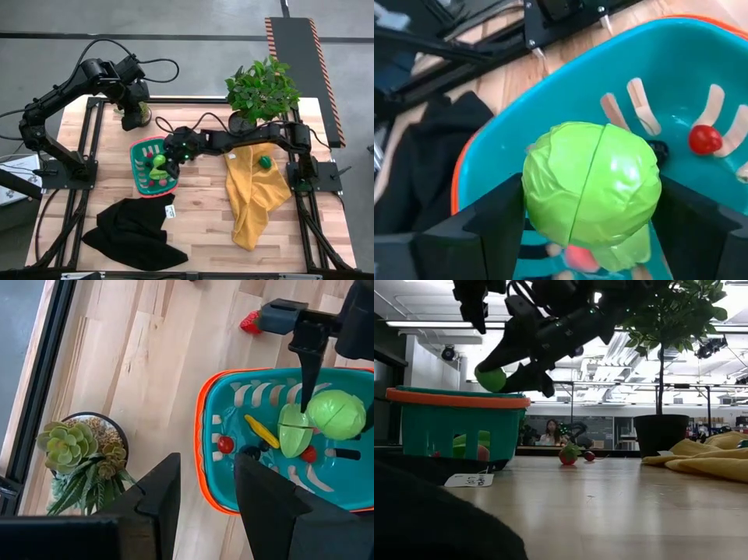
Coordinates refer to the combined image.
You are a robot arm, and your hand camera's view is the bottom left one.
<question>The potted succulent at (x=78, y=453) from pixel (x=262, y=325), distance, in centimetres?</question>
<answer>I'd say 24.1 cm.</answer>
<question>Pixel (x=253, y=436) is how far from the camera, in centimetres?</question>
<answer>It's roughly 37.7 cm from the lens.</answer>
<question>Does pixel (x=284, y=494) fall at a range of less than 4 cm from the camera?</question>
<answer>no</answer>
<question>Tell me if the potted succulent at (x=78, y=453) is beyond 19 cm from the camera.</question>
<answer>yes</answer>
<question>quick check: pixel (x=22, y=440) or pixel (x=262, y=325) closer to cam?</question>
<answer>Pixel (x=262, y=325) is closest.</answer>
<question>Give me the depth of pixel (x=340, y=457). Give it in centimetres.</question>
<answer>The camera is 36.3 cm from pixel (x=340, y=457).</answer>
